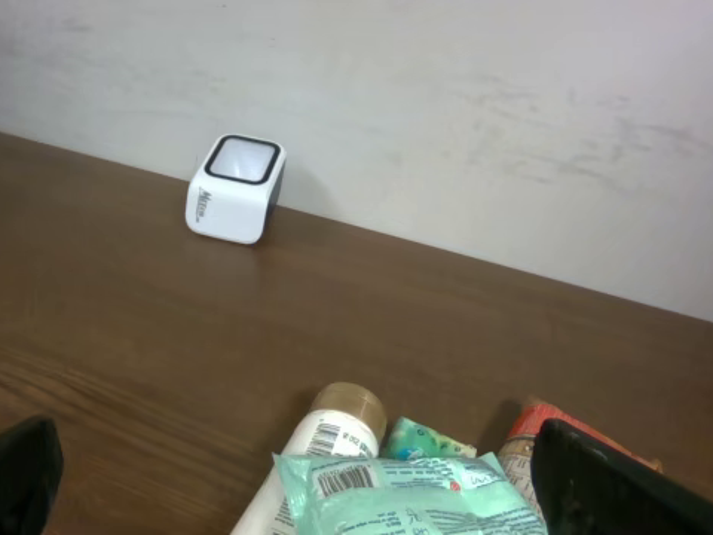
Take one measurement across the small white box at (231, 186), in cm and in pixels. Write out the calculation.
Real size ≈ 9.6 cm
Edges: (193, 177), (276, 198)
Size in pixels = √((276 − 193)² + (198 − 177)²) = 86 px
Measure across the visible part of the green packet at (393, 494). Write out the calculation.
Real size ≈ 11.2 cm
Edges: (285, 494), (519, 494)
Size in pixels = 519 − 285 = 234 px
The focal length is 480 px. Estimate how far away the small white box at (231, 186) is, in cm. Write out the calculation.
Depth = focal length × real size / size in pixels = 480 × 9.6 / 86 = 53.6 cm
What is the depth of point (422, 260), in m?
0.58
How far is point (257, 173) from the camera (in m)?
0.55
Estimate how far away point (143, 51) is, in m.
0.64
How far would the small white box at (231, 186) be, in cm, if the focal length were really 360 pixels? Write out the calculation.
Depth = focal length × real size / size in pixels = 360 × 9.6 / 86 = 40.2 cm
